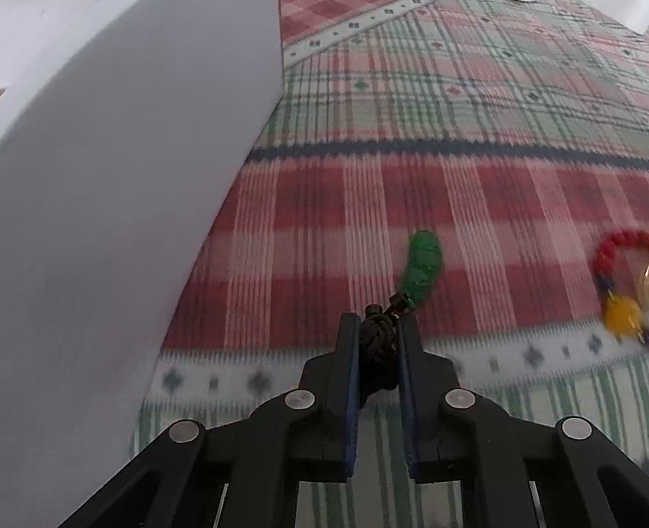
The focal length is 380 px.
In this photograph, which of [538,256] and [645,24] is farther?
[645,24]

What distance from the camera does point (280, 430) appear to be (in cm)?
6.9

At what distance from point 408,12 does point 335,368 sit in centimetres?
25.8

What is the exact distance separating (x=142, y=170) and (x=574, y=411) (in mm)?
165

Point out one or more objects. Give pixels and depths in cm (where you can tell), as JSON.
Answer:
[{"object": "red bracelet", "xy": [624, 240]}, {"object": "green pendant", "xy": [424, 265], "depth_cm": 13.8}, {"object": "white open box", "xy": [102, 191], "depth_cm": 8.1}]

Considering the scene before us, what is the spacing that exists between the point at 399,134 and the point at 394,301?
0.085m

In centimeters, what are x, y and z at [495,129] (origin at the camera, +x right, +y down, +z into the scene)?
(8.8, -6.9, 17.3)

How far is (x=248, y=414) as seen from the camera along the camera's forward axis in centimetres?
11.7

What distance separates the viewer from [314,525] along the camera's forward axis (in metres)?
0.100

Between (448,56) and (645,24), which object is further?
(645,24)

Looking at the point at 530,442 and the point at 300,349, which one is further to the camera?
the point at 300,349

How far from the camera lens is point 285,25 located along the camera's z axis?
220 mm

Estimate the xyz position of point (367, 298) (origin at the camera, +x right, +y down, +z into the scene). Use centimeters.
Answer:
(1.5, 1.2, 13.5)

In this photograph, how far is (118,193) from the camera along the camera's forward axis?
0.087 metres

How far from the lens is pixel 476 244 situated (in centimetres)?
14.3

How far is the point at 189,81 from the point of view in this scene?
0.102 m

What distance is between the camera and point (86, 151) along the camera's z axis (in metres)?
0.071

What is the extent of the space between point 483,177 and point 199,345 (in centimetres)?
13.9
